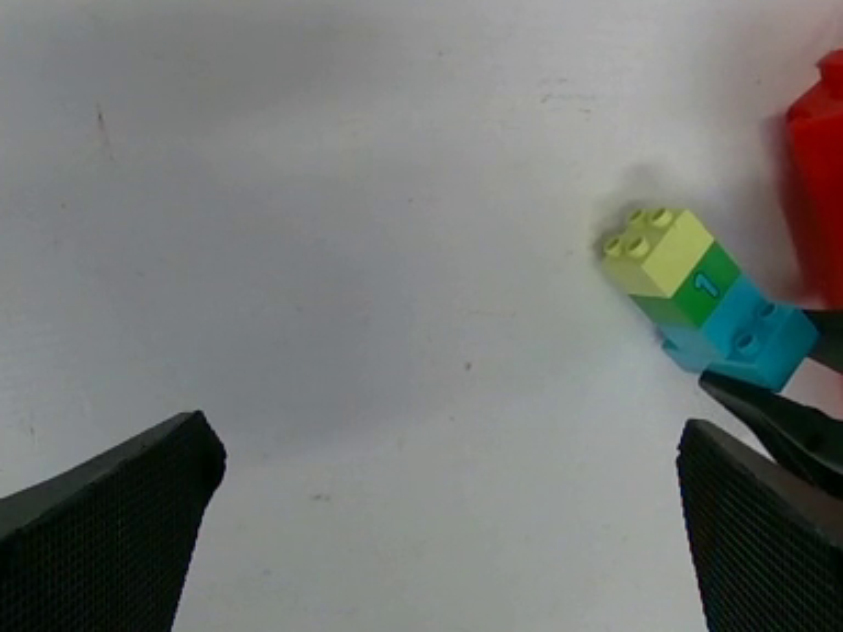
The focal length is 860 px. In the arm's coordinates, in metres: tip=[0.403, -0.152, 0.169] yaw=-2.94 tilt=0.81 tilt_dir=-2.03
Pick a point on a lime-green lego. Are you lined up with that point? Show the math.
Lime-green lego: at (661, 244)
Going straight down, the gripper lands at: (196, 266)
Gap right in the image ≈ 0.167 m
Gap up in the image ≈ -0.001 m
Image right, in the arm's axes = (cos(yaw), sin(yaw)) = (cos(-2.94), sin(-2.94)) = (-0.980, -0.200)
Image up, in the arm's axes = (-sin(yaw), cos(yaw)) = (0.200, -0.980)
Move = gap right × image right + gap up × image up = 0.167 × (-0.980, -0.200) + (-0.001) × (0.200, -0.980) = (-0.164, -0.032) m
Goal = tip + move = (0.403, -0.152) + (-0.164, -0.032) = (0.239, -0.184) m
Length of the move = √((-0.164)² + (-0.032)²) = 0.167 m
Lined up (within 0.02 m)? 0.167 ≥ 0.02, so no
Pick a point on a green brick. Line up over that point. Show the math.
Green brick: at (710, 279)
Going straight down, the gripper lands at: (196, 266)
Gap right in the image ≈ 0.188 m
Gap up in the image ≈ -0.017 m
Image right, in the arm's axes = (cos(yaw), sin(yaw)) = (cos(-2.94), sin(-2.94)) = (-0.980, -0.200)
Image up, in the arm's axes = (-sin(yaw), cos(yaw)) = (0.200, -0.980)
Move = gap right × image right + gap up × image up = 0.188 × (-0.980, -0.200) + (-0.017) × (0.200, -0.980) = (-0.188, -0.021) m
Goal = tip + move = (0.403, -0.152) + (-0.188, -0.021) = (0.215, -0.173) m
Length of the move = √((-0.188)² + (-0.021)²) = 0.189 m
Lined up already (within 0.02 m)? 0.189 ≥ 0.02, so no
